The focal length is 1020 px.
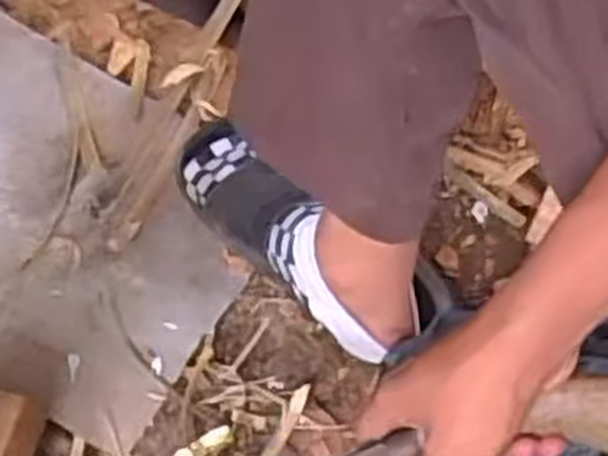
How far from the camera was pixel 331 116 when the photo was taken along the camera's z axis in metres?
0.66

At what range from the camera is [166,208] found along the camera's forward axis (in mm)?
888

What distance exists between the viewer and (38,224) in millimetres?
879

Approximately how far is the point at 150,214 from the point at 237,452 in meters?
0.22

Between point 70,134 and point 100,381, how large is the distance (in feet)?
0.71

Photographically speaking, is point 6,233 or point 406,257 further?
point 6,233

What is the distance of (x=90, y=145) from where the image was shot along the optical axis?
89.7 centimetres

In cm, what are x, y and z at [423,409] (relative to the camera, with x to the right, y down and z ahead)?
(6.0, 9.0, 50.1)

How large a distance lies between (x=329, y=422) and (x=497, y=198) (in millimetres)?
243

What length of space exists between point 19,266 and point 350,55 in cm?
38.1

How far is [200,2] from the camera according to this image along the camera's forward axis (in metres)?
0.95

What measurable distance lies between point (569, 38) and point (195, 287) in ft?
1.57

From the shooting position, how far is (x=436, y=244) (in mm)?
870

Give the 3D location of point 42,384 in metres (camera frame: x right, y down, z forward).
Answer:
(-0.208, 0.126, 0.827)

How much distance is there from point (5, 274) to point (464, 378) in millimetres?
498

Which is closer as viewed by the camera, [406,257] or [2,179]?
[406,257]

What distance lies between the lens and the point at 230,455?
32.17 inches

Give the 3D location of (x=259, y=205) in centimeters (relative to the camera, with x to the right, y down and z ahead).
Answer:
(-3.5, -1.7, 82.6)

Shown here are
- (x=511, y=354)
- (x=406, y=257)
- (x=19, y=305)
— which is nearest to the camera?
(x=511, y=354)

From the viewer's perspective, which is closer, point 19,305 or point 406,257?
point 406,257

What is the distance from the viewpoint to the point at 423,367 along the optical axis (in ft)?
1.65

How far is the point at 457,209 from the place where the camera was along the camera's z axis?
881 millimetres

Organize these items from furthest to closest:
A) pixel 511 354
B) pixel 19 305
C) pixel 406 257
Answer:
pixel 19 305 → pixel 406 257 → pixel 511 354
